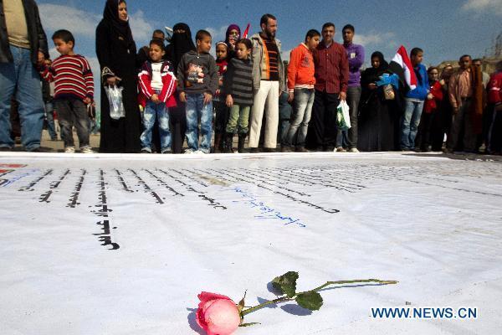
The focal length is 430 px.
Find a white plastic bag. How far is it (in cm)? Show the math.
Pixel: (115, 101)
Endpoints: (112, 86), (118, 119)
Apparent span = √((118 - 112)² + (119 - 86)²) = 34 px
True span ≈ 38.0 cm
Distance = focal length · true span / apparent span = 430 · 38.0 / 34 = 480.6 cm
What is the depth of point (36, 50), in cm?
438.5
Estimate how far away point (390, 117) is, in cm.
679.0
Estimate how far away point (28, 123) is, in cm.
440.9
